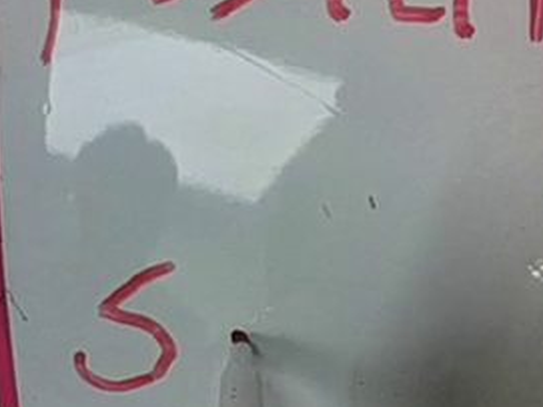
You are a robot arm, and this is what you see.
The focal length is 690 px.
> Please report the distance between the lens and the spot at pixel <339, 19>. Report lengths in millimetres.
120 millimetres
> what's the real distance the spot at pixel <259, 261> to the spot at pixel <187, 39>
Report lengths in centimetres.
4.5 centimetres
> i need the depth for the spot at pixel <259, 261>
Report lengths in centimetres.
13.4 centimetres
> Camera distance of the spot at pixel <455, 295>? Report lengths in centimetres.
12.9 centimetres
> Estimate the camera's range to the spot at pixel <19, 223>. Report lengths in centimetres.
14.1 centimetres
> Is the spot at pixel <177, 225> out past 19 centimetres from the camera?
No
